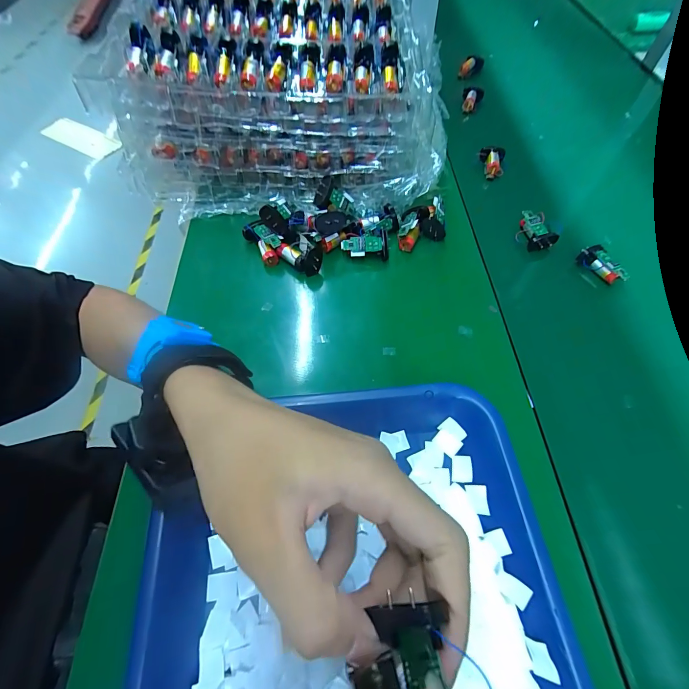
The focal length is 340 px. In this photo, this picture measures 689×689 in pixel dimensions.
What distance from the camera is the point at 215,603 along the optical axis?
0.225 meters

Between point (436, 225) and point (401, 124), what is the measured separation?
0.109m

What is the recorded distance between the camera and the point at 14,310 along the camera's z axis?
9.19 inches

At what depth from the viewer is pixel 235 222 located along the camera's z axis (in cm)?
41.0

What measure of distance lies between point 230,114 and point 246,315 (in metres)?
0.191

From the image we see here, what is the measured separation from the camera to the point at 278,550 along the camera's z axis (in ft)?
0.400

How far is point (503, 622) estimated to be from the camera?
216 mm

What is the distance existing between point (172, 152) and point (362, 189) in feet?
0.725

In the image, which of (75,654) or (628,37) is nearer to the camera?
(75,654)

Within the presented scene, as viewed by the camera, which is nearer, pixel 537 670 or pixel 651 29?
pixel 537 670

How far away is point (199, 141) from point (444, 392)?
35.4 centimetres

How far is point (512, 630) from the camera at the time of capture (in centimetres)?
21.4

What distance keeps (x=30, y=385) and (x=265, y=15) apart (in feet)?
1.479

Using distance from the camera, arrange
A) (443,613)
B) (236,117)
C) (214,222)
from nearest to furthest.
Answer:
1. (443,613)
2. (236,117)
3. (214,222)

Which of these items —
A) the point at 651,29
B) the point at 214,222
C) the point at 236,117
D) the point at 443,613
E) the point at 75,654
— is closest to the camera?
the point at 443,613

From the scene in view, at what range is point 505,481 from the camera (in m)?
0.246

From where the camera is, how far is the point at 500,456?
25.2 centimetres

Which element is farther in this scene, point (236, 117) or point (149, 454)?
point (236, 117)

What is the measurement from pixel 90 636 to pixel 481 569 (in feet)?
0.873

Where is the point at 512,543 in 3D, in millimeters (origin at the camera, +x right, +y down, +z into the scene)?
(113, 134, 230)

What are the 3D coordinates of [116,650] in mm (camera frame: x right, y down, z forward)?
(-153, 205, 229)

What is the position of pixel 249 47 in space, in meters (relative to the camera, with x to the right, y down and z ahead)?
(-0.094, -0.295, 0.340)

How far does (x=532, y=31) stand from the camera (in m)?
0.717
